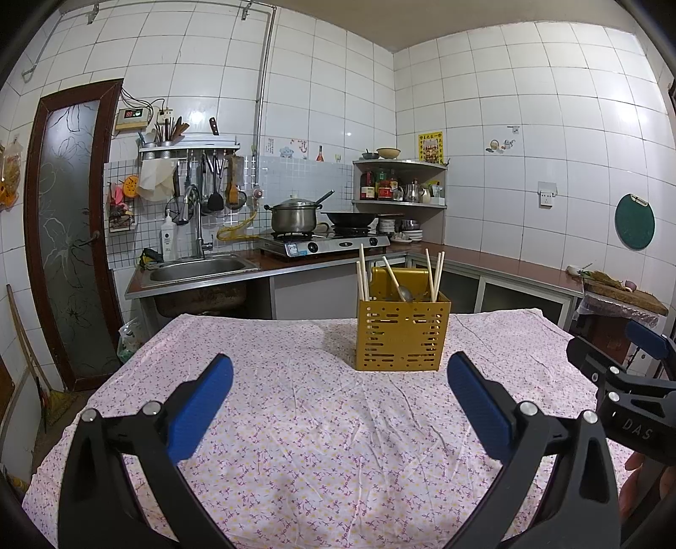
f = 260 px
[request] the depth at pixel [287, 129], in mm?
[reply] 1530 mm
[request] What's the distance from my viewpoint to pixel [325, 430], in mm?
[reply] 294 mm
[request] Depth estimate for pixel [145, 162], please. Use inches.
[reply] 36.9 in
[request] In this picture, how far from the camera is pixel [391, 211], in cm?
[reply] 213.1 cm
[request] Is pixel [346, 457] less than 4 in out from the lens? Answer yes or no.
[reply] no
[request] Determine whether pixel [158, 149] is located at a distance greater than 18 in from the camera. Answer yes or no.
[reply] yes
